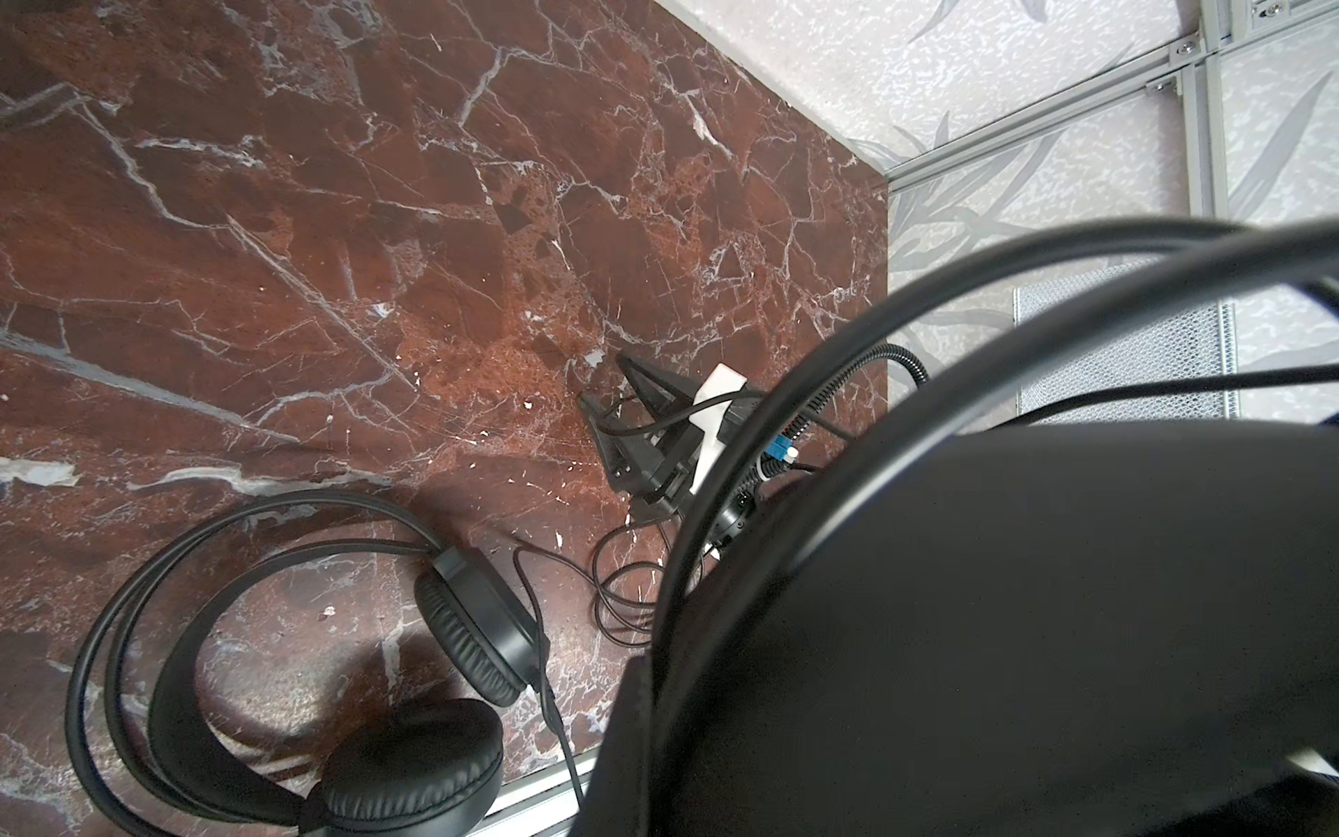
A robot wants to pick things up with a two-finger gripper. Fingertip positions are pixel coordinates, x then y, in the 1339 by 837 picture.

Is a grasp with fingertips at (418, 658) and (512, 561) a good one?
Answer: Yes

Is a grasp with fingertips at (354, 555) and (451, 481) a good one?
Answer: No

